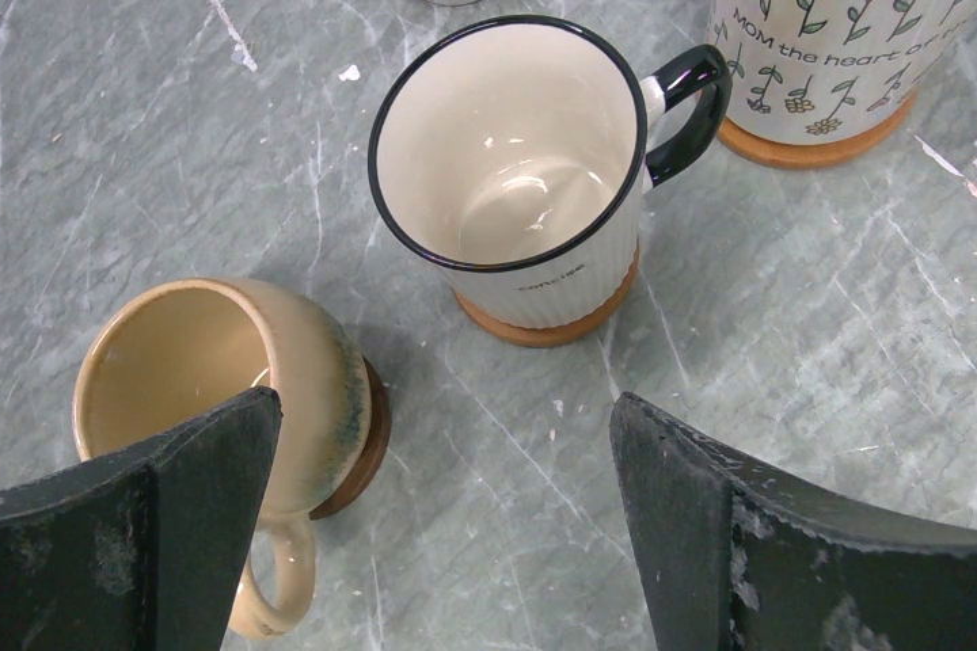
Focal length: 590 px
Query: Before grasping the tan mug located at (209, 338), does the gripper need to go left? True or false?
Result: true
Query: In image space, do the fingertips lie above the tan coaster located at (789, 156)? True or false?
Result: False.
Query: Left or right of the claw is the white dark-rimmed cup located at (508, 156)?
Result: Right, that's it.
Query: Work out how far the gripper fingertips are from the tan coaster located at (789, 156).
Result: It's 20.3 centimeters.
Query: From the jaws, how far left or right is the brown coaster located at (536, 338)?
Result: From here, 3.7 centimeters to the right.
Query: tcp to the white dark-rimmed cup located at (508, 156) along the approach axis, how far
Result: I'd say 12.5 centimeters.
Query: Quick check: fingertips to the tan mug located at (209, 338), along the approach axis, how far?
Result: 7.4 centimeters from the fingertips.
